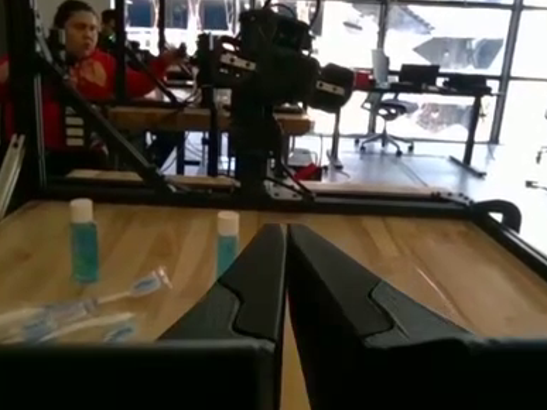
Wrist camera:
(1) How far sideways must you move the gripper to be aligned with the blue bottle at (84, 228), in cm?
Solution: Just about 18.9 cm to the left.
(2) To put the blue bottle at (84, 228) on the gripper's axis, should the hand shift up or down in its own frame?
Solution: You'd move down.
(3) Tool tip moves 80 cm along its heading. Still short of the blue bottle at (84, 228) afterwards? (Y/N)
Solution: N
